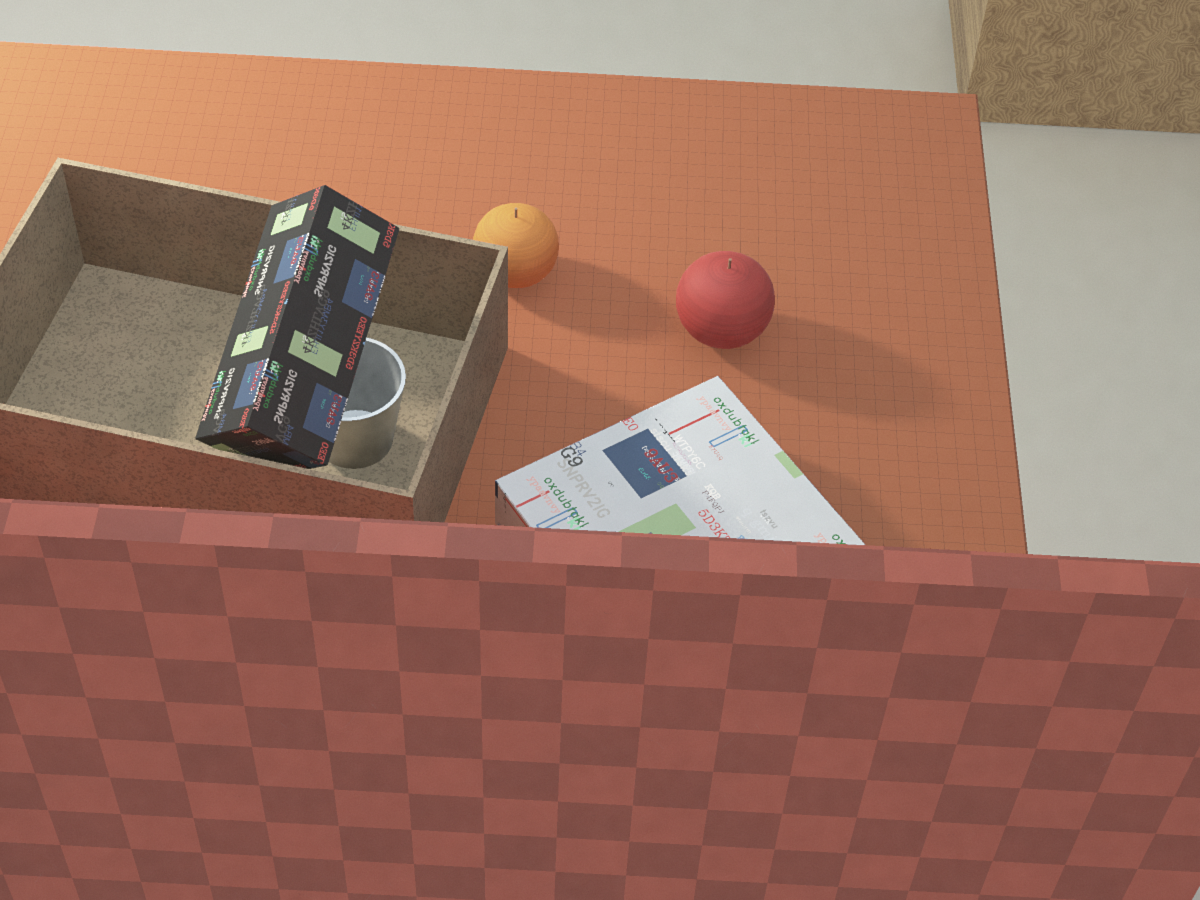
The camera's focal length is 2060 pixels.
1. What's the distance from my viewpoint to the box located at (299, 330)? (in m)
The box located at (299, 330) is at a depth of 1.5 metres.
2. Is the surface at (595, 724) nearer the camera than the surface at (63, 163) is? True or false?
True
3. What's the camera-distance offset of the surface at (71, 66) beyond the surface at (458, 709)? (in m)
The front-to-back separation from the surface at (458, 709) back to the surface at (71, 66) is 0.9 metres.
